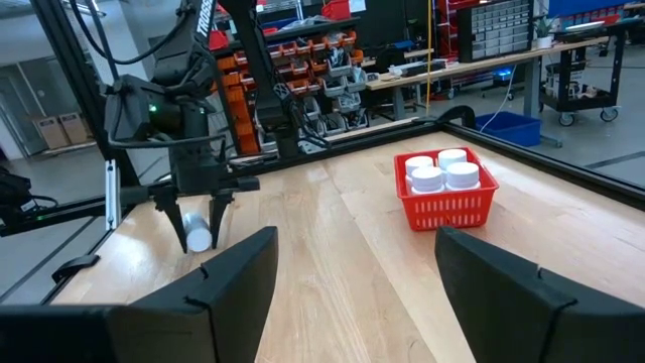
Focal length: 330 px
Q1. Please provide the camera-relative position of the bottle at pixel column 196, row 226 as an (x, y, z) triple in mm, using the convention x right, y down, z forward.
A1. (-182, 61, 461)

